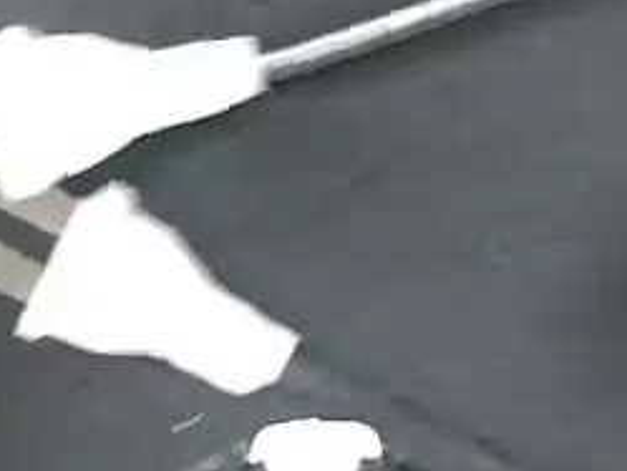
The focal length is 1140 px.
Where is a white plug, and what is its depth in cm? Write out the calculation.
Position in the image: (64, 99)
Endpoints: (49, 37), (102, 157)
Size in pixels = sqrt((102 - 49)^2 + (157 - 37)^2) = 131 px
Real size ≈ 2.0 cm
Depth = focal length * real size / size in pixels = 1140 * 2.0 / 131 = 17.4 cm
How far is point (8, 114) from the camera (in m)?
0.182
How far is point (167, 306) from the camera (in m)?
0.184
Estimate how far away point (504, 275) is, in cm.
18.6
